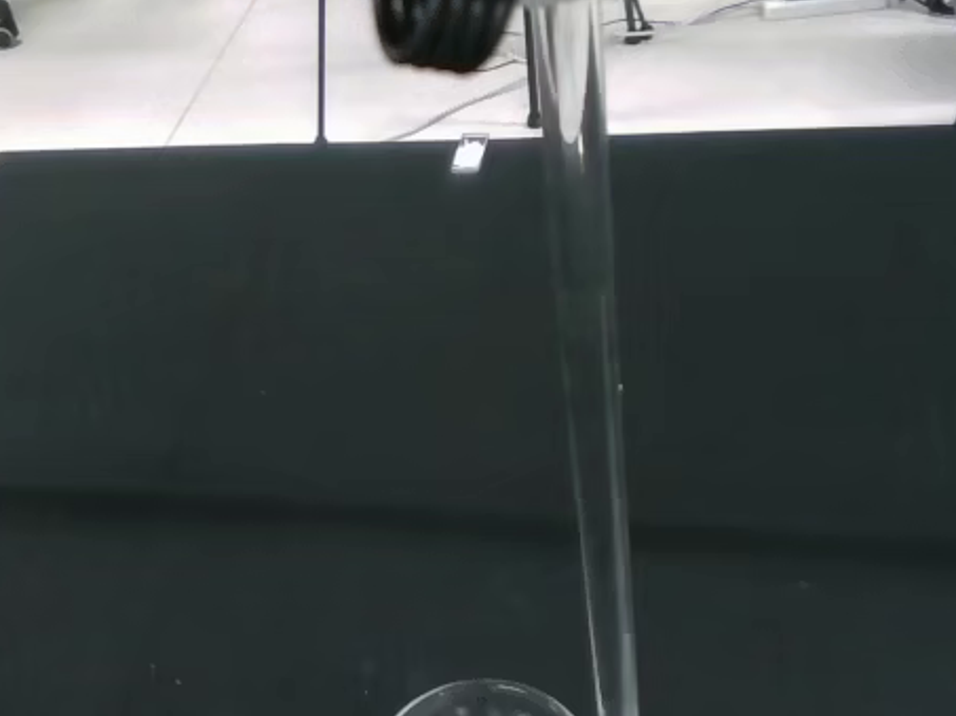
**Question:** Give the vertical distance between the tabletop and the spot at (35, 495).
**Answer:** 0.0 cm.

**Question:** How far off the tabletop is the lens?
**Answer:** 42.4 cm.

